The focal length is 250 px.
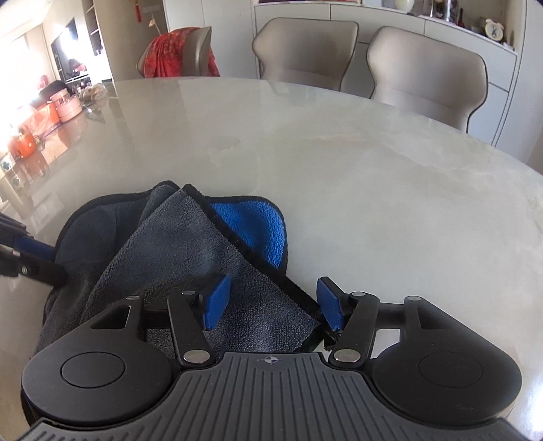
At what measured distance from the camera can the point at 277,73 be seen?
949mm

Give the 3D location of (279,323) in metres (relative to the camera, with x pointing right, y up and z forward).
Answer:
(0.004, -0.058, 0.141)

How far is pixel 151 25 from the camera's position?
4.133ft

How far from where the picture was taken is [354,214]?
0.211 meters

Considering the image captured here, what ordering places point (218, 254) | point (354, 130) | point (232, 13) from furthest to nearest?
point (232, 13) > point (354, 130) > point (218, 254)

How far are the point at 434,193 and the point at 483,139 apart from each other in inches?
39.24

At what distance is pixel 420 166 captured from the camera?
0.254 metres

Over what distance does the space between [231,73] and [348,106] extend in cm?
123.1

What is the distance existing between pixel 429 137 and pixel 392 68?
619 millimetres

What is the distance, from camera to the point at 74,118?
545 mm

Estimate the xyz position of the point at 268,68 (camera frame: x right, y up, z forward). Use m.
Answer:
(-0.023, 0.669, 0.944)

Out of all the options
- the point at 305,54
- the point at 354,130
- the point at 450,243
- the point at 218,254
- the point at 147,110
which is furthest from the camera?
the point at 305,54

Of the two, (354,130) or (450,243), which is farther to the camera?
(354,130)

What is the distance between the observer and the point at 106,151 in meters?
0.338

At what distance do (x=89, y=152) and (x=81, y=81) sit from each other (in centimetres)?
392.5

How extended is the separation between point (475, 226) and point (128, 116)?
601 millimetres

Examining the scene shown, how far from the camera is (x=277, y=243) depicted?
177 millimetres

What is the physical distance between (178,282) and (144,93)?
621 mm

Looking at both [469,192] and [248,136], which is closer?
[469,192]

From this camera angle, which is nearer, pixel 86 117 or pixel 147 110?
pixel 147 110

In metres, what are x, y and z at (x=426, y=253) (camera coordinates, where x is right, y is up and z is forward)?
(0.123, -0.024, 0.178)

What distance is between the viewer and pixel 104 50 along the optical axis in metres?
1.771

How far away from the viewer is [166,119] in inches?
15.17
